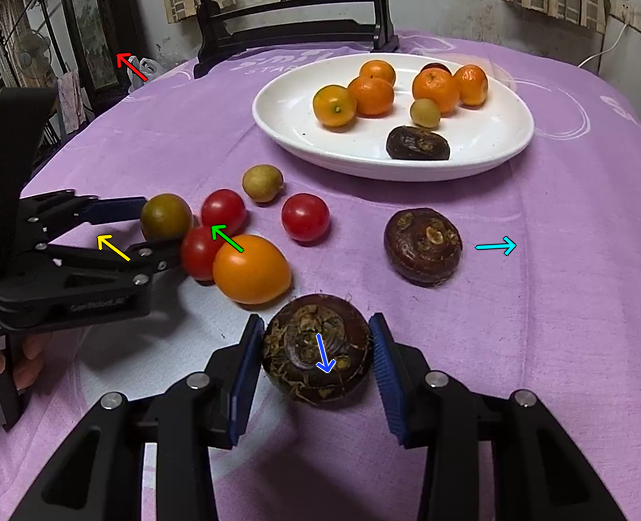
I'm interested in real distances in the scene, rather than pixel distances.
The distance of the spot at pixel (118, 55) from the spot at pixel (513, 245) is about 1715 millimeters.
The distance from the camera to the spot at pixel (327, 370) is 100 millimeters.
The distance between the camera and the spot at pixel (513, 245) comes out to 156 millimeters.
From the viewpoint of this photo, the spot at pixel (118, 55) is 1004 millimeters away.
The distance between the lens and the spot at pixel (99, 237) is 215 millimeters.
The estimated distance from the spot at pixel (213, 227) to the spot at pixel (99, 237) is 132 millimeters.
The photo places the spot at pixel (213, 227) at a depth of 179 millimeters.
